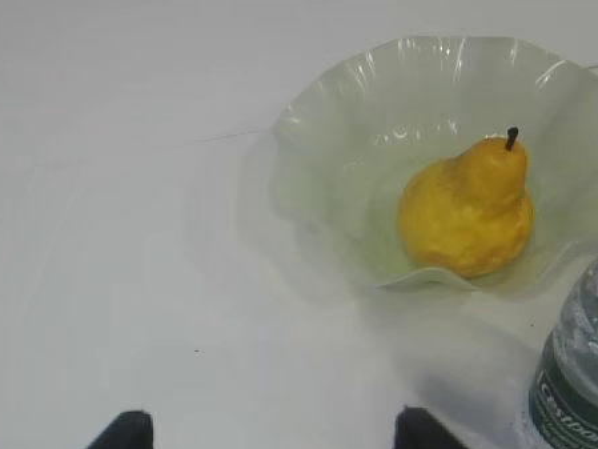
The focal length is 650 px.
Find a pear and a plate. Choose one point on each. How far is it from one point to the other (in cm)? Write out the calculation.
Pear: at (469, 209), depth ≈ 34.9 cm
Plate: at (578, 105), depth ≈ 41.5 cm
Offset across the image ≈ 11.5 cm
Depth offset = 41.5 - 34.9 = 6.6 cm
Total distance = √(offset across the image² + depth offset²) = √(11.5² + 6.6²) = 13.3 cm
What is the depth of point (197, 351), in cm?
39.1
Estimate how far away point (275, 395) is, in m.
0.37
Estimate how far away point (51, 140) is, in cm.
53.0
